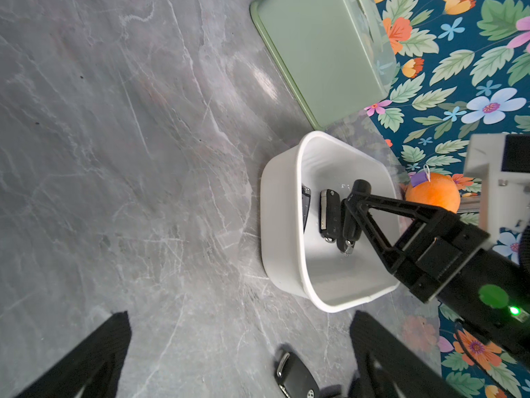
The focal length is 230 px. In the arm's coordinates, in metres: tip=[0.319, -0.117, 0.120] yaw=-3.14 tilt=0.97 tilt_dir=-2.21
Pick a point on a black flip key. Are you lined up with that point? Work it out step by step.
Black flip key: at (330, 200)
Spot straight below the gripper: (152, 293)
Offset right in the image ≈ 0.223 m
Offset up in the image ≈ 0.095 m
Image right, in the arm's axes = (cos(yaw), sin(yaw)) = (cos(-3.14), sin(-3.14)) = (-1.000, -0.002)
Image up, in the arm's axes = (-sin(yaw), cos(yaw)) = (0.002, -1.000)
Move = offset right * image right + offset up * image up = 0.223 * (-1.000, -0.002) + 0.095 * (0.002, -1.000) = (-0.223, -0.095) m
New position = tip + move = (0.319, -0.117) + (-0.223, -0.095) = (0.096, -0.212) m
Length of the move = sqrt((-0.223)^2 + (-0.095)^2) = 0.242 m
Lined up (within 0.02 m)? 0.242 >= 0.02, so no
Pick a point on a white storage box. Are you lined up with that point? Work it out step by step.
White storage box: at (319, 151)
Spot straight below the gripper: (152, 293)
Offset right in the image ≈ 0.159 m
Offset up in the image ≈ 0.135 m
Image right, in the arm's axes = (cos(yaw), sin(yaw)) = (cos(-3.14), sin(-3.14)) = (-1.000, -0.002)
Image up, in the arm's axes = (-sin(yaw), cos(yaw)) = (0.002, -1.000)
Move = offset right * image right + offset up * image up = 0.159 * (-1.000, -0.002) + 0.135 * (0.002, -1.000) = (-0.159, -0.135) m
New position = tip + move = (0.319, -0.117) + (-0.159, -0.135) = (0.160, -0.252) m
Length of the move = sqrt((-0.159)^2 + (-0.135)^2) = 0.209 m
Lined up (within 0.02 m)? 0.209 >= 0.02, so no
